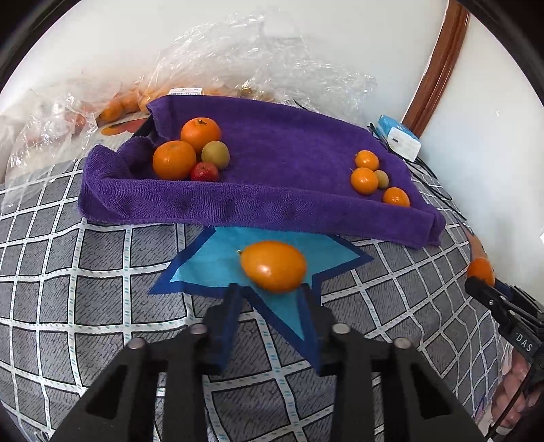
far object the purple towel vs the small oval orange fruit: The purple towel
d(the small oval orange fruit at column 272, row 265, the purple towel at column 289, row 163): 0.143 meters
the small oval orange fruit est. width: 0.040 meters
